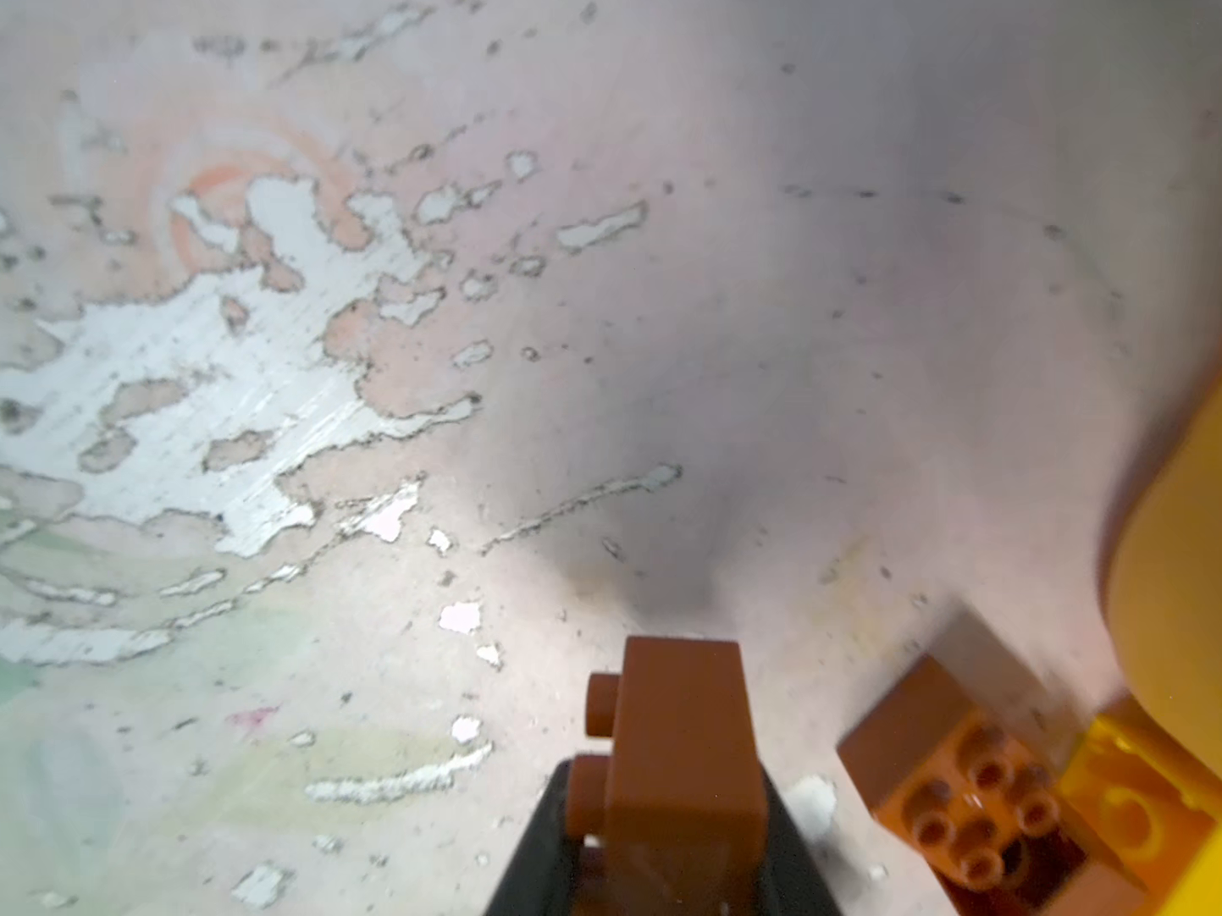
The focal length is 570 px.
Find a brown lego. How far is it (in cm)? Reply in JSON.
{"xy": [673, 797], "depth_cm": 6.9}
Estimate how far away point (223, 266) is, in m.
0.094
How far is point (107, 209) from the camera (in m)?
0.090
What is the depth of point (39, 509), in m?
0.100
